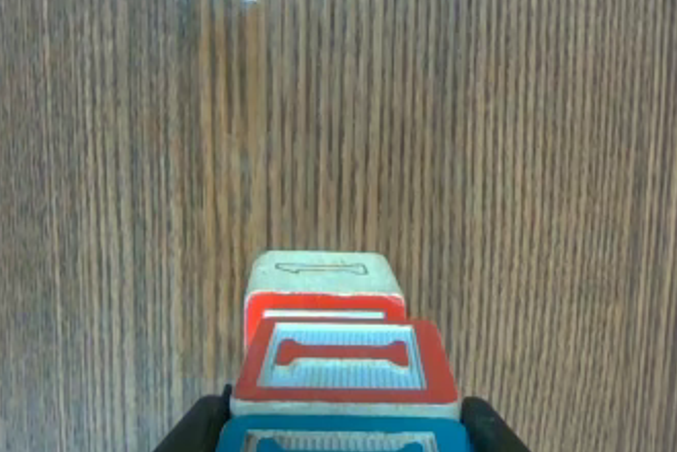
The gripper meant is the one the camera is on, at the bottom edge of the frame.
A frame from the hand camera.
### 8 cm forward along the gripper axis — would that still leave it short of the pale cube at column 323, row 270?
Nope.

